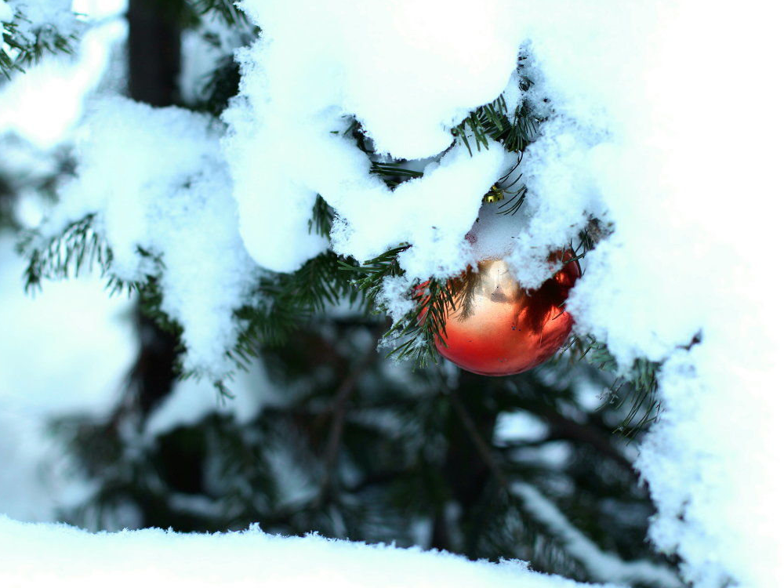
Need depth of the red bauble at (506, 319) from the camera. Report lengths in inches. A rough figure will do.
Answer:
13
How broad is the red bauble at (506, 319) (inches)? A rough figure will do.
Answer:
3
